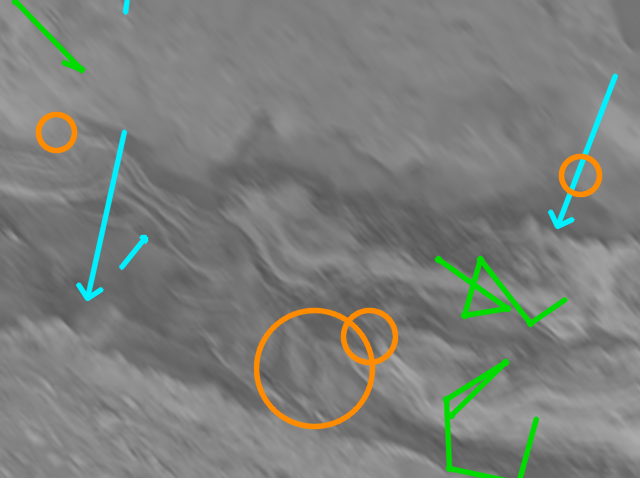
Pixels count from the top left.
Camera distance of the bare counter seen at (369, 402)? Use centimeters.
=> I'd estimate 18.8 cm.
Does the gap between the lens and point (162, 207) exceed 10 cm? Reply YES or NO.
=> YES.
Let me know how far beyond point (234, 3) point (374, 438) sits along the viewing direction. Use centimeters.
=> Depth difference is 2.7 cm.
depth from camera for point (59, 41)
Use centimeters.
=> 17.2 cm, roughly.
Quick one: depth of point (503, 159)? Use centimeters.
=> Estimated at 16.5 cm.
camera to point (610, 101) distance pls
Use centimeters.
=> I'd say 15.9 cm.
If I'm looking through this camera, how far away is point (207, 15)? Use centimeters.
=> Point (207, 15) sits about 16.5 cm away.
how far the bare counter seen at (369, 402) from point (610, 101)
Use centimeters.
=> My estimate is 7.8 cm.
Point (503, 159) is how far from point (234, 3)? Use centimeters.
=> Straight line: 5.9 cm.
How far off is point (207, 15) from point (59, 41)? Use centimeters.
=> Best guess: 3.2 cm.
